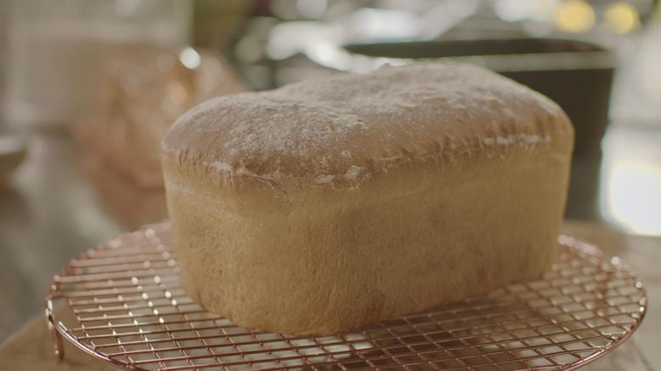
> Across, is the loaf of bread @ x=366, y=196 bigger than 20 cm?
nope
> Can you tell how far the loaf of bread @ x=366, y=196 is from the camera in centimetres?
57.6 cm, roughly.
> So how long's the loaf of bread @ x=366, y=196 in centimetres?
around 21.0 cm
